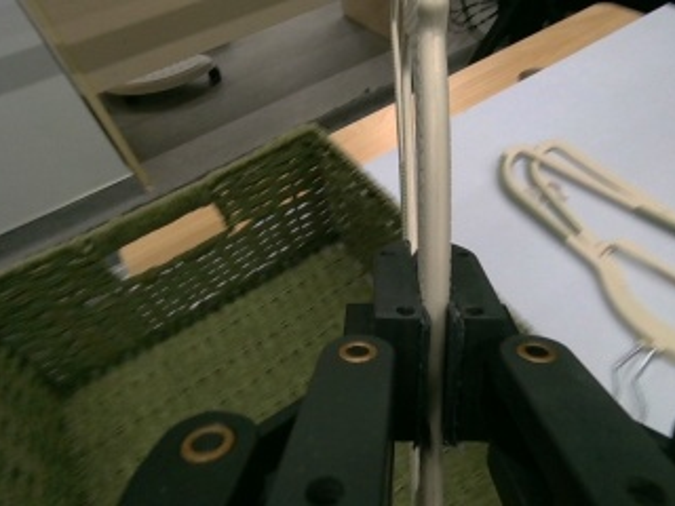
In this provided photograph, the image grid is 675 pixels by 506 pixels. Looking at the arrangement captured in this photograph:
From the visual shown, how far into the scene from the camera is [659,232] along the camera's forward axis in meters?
0.375

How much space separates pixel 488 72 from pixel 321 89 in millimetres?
1205

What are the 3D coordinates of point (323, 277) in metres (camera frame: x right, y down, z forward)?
(-0.011, 0.021, 0.394)

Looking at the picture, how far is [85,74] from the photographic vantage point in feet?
4.066

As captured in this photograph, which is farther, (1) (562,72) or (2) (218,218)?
(1) (562,72)

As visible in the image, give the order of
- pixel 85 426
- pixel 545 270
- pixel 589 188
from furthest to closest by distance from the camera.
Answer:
pixel 589 188, pixel 545 270, pixel 85 426

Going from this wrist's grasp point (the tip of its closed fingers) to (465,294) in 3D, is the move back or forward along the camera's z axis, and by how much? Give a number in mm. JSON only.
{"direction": "back", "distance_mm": 28}

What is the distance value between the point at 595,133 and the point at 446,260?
0.480m

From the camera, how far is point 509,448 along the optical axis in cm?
7.1

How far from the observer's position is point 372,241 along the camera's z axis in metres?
0.343

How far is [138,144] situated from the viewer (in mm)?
1654

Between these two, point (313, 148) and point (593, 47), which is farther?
point (593, 47)

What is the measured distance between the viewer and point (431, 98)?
78 millimetres

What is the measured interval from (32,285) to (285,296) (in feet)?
0.563

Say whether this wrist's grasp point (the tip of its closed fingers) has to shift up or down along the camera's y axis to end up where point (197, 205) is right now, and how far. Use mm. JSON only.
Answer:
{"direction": "up", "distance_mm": 40}

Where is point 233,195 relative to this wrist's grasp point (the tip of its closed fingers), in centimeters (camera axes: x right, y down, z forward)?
(-9.3, -4.9, 22.5)

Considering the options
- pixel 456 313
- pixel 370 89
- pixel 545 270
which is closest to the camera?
pixel 456 313

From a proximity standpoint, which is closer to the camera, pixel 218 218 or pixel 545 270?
pixel 545 270

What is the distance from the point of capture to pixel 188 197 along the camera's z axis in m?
0.318

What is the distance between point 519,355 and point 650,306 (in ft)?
1.121

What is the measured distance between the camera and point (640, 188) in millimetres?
410

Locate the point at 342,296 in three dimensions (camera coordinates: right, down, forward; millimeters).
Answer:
(5, 36, 379)

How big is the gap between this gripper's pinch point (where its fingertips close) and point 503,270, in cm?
29.1

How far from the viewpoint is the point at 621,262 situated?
14.34 inches

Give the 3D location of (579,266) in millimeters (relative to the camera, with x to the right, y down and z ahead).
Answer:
(202, 11, 367)

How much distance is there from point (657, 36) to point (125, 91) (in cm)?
166.3

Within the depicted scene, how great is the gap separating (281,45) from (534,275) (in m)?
1.902
